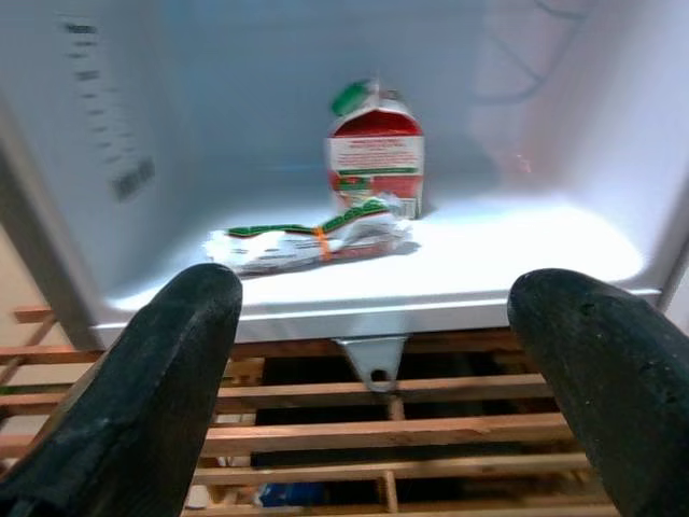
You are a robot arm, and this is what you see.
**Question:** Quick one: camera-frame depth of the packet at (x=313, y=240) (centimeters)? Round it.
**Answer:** 29

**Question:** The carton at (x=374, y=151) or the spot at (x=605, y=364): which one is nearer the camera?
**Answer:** spot at (x=605, y=364)

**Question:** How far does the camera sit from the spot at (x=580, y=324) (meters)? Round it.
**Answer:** 0.08

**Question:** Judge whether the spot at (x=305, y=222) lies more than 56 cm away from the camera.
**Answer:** No.

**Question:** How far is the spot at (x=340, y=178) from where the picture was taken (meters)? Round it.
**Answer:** 0.32

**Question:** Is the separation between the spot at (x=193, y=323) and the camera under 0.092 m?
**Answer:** Yes.

